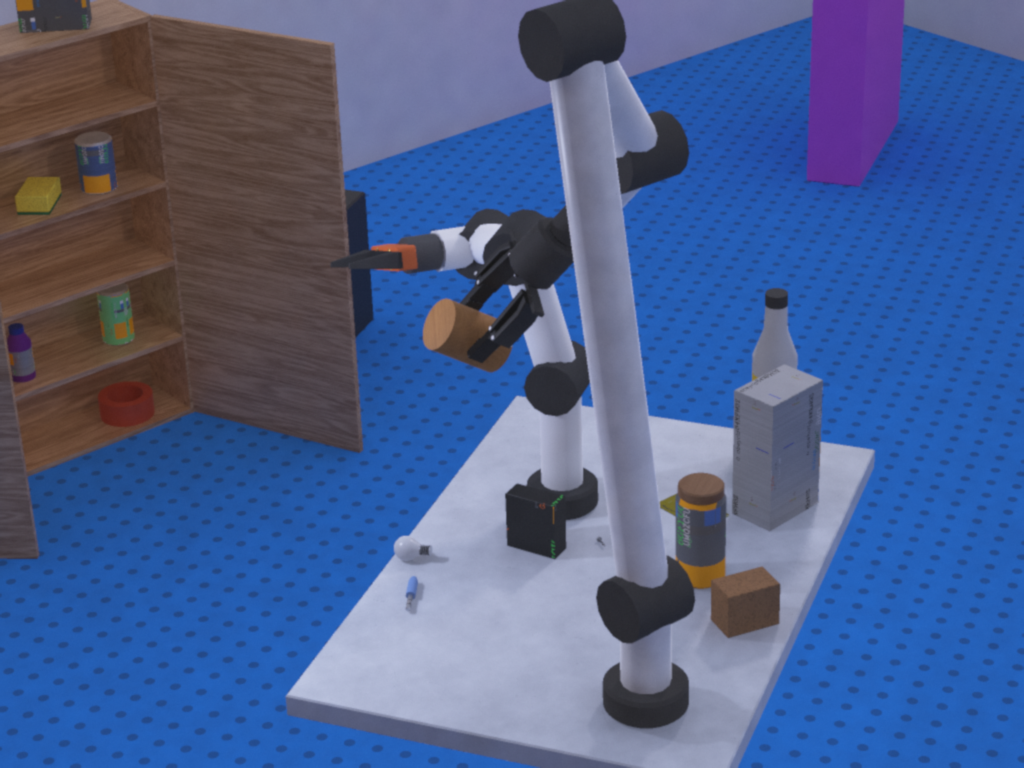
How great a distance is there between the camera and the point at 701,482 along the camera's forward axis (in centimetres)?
271.1

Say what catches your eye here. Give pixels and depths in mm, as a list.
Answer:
- cylinder (460, 333): 2556 mm

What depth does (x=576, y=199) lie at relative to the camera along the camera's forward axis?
7.537 ft

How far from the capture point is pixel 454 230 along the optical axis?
2.947 metres

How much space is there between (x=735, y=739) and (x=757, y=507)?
452 millimetres

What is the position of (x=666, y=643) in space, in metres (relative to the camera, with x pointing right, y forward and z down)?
(0.171, 2.484, 0.288)

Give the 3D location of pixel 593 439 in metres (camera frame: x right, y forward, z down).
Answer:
(0.112, 3.087, 0.077)

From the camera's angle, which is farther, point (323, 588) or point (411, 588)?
point (323, 588)

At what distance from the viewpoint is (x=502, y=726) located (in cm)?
251.7

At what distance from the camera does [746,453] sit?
2842mm

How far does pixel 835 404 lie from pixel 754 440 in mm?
1944

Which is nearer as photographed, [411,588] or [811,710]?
[411,588]

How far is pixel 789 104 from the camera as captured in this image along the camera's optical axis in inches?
246.99

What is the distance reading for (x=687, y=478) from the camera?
2721 mm

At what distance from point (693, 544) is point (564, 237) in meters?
0.454

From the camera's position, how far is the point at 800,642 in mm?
3963

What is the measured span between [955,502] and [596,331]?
2184mm

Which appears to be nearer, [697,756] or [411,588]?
[697,756]
